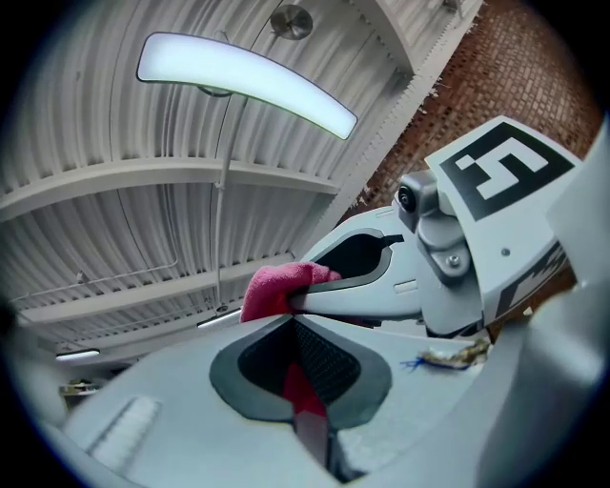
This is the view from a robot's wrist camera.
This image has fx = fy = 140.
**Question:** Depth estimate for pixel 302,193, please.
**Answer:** 1619 mm.

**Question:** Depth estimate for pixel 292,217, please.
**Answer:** 1873 mm.

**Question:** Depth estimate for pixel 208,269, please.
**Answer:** 1631 mm.

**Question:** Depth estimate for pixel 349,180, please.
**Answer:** 1490 mm.

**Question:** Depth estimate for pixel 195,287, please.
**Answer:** 1454 mm.

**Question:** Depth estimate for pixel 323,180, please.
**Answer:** 1508 mm.

